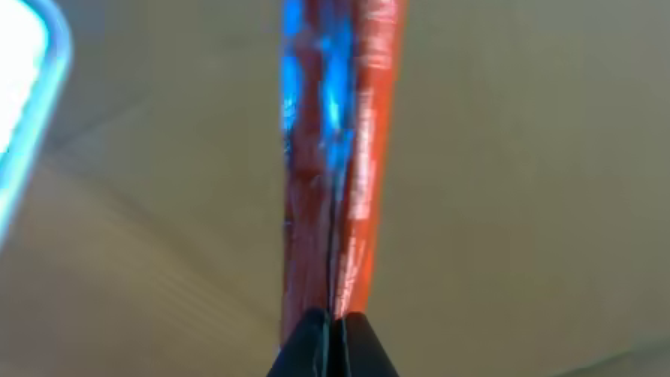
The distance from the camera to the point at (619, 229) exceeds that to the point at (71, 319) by 214 millimetres.
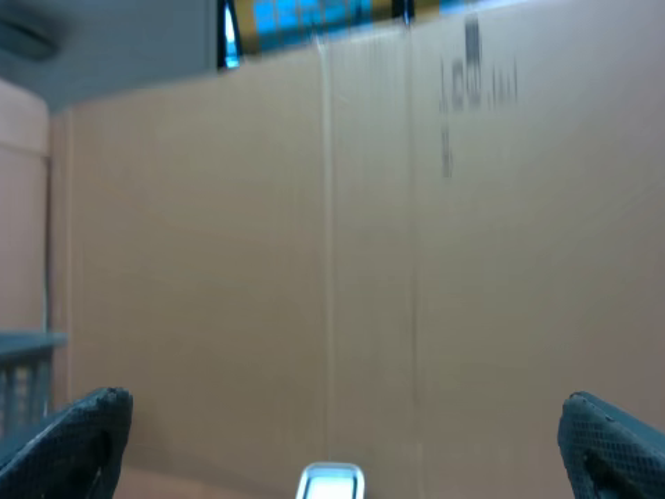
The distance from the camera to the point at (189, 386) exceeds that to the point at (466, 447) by 219 millimetres.
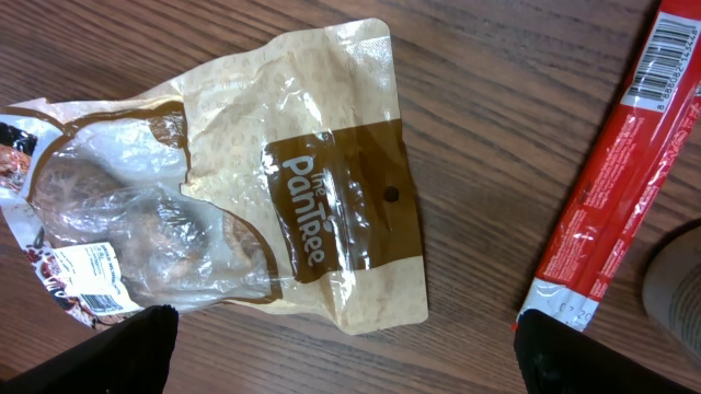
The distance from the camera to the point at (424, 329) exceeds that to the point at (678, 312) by 58 millimetres.
